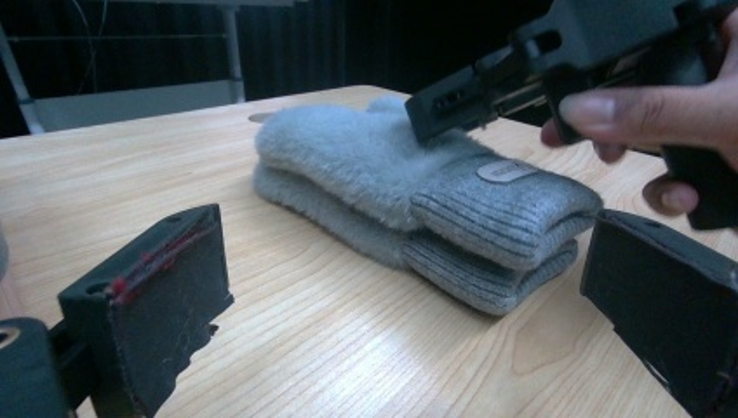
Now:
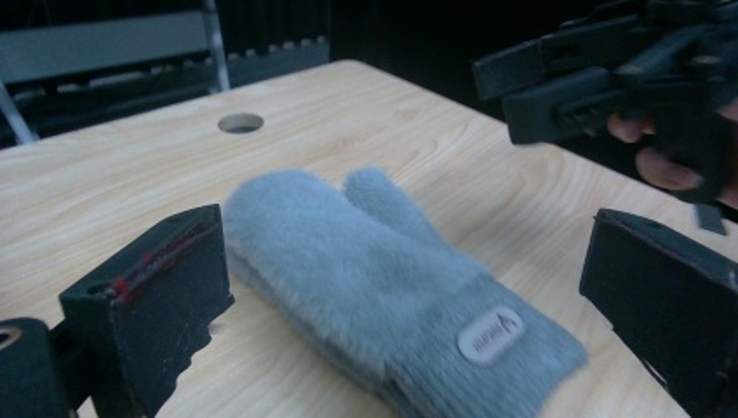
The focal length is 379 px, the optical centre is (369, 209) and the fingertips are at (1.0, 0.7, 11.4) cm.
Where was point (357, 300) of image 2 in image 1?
[383, 163]
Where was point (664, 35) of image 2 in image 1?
out of view
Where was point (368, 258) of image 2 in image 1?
[393, 133]
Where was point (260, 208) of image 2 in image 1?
[293, 119]
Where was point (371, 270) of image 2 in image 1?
[395, 141]
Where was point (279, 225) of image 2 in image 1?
[308, 123]
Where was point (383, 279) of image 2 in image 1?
[407, 148]
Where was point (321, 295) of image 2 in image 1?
[350, 160]
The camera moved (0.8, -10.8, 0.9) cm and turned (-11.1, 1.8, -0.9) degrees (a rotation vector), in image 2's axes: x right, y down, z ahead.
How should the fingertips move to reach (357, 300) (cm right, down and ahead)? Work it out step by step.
Same point in image 1: (383, 163)
Lens distortion: small
With the camera's turn undone = (383, 163) rotated by (11.1, -1.8, 0.9) degrees = (373, 86)
Parallax in y = 86 - 300 = -214 px
Pixels from centre = 86 - 209 = -123 px
Depth = (focal length · move down - pixels from centre · move ahead) / parallax = (379 · (-10.8) - (-123) · 0.9) / (-214) = (-4093.2 - (-110.7)) / (-214) = -3982.5 / (-214) = 18.6 cm
Right of the camera = (x - centre x) · depth / focal length = (357 - 369) · 18.6 / 379 = -0.6 cm
Down from the camera = (y - centre y) · depth / focal length = (300 - 209) · 18.6 / 379 = 4.5 cm
From the fingertips = (right, down, depth) - fingertips = (-0.6, 4.5, 18.6) - (1.0, 0.7, 11.4) = (-1.6, 3.8, 7.2) cm
Between the fingers? no
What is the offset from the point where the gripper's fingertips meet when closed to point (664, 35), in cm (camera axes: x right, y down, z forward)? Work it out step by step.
Same point in image 1: out of view, so can't triangulate
Depth ≈ 18.3 cm
Right of the camera ≈ 14.4 cm
Down from the camera ≈ -8.5 cm
From the fingertips = (right, down, depth) - fingertips = (14.4, -8.5, 18.3) - (1.0, 0.7, 11.4) = (13.4, -9.2, 6.9) cm
Between the fingers? no
